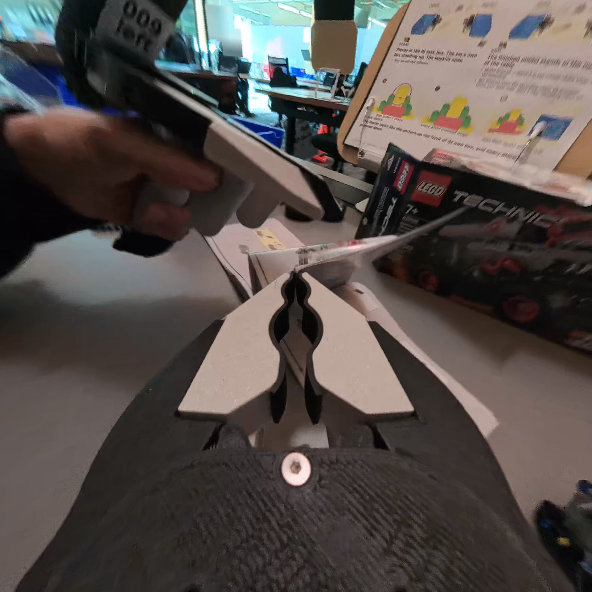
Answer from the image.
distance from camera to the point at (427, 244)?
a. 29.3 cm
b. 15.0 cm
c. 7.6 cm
a
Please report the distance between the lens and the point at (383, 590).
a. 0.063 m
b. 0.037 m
b
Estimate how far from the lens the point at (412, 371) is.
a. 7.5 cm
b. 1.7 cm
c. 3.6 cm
a
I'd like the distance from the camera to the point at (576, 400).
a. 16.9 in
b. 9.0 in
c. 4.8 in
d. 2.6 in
b
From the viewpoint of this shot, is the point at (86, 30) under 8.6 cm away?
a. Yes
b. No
b
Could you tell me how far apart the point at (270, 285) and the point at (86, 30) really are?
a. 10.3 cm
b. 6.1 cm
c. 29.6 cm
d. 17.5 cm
d
